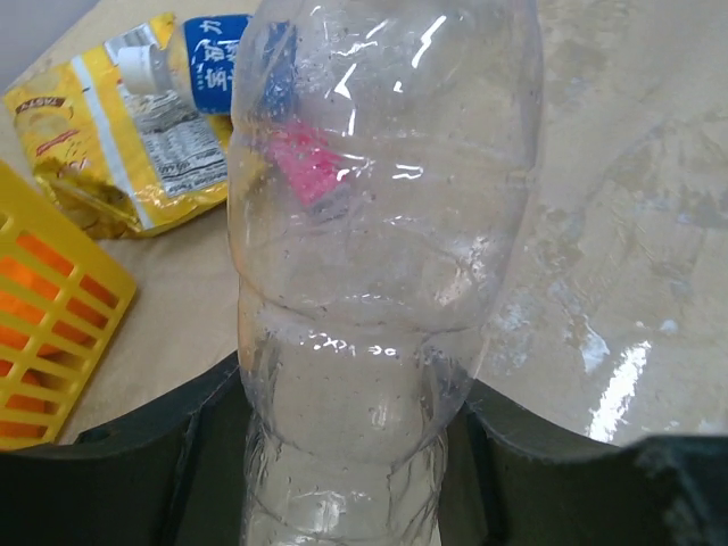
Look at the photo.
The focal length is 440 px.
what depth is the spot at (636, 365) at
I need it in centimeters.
Roughly 25.6 centimeters.
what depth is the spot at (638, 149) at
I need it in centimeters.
Roughly 31.1 centimeters.
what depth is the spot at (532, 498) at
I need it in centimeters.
Roughly 6.2 centimeters.
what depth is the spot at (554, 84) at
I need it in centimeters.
Roughly 34.2 centimeters.
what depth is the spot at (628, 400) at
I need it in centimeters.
Roughly 25.0 centimeters.
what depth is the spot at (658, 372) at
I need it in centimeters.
Roughly 25.3 centimeters.
